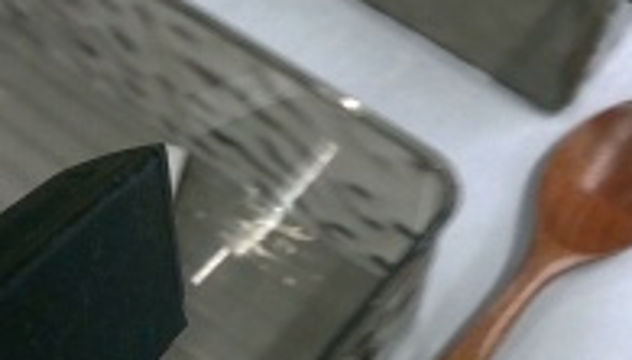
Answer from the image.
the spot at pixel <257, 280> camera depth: 22.0 cm
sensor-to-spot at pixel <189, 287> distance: 22.0 cm
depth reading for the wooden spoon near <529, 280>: 20.4 cm
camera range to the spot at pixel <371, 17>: 26.9 cm
